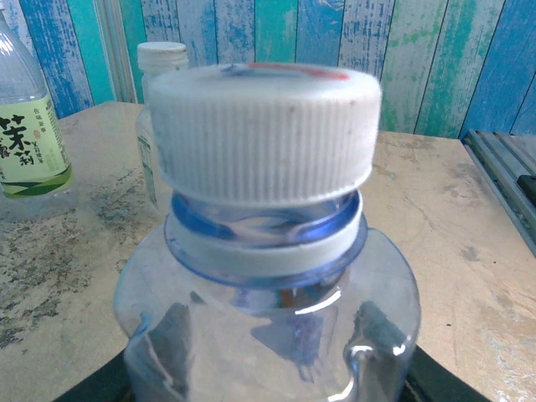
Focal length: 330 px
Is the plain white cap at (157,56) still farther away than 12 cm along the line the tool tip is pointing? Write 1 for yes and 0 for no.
1

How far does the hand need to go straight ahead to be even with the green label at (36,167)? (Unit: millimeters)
211 mm

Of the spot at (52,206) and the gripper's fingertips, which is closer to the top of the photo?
The spot at (52,206)

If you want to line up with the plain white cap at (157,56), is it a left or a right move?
Left

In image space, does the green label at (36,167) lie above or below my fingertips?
Above

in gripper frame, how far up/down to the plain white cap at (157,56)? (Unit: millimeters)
Up: 58 mm

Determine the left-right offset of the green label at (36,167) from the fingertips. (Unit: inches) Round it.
Left: 9 in

